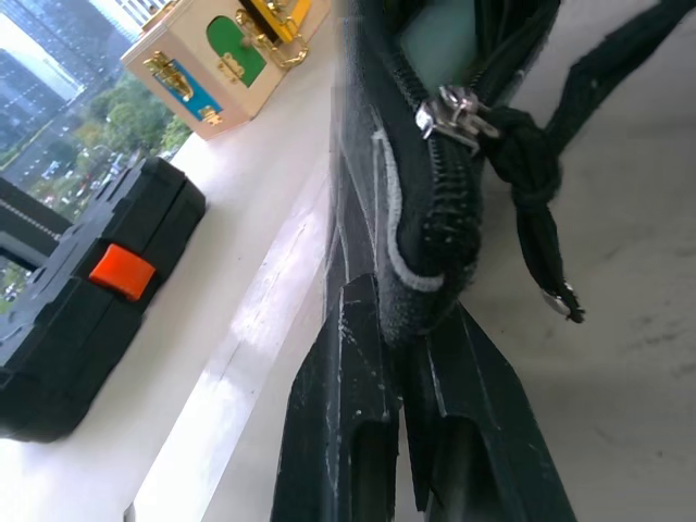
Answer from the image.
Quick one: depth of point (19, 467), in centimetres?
28.2 cm
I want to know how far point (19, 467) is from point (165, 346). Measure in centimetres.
13.4 cm
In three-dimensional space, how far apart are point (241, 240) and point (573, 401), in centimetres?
22.4 cm
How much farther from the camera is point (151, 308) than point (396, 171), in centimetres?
24.4 cm
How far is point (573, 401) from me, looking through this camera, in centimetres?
11.5 cm
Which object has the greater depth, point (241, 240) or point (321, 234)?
point (241, 240)
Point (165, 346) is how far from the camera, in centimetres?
26.5 cm
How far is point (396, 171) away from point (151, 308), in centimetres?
29.0 cm
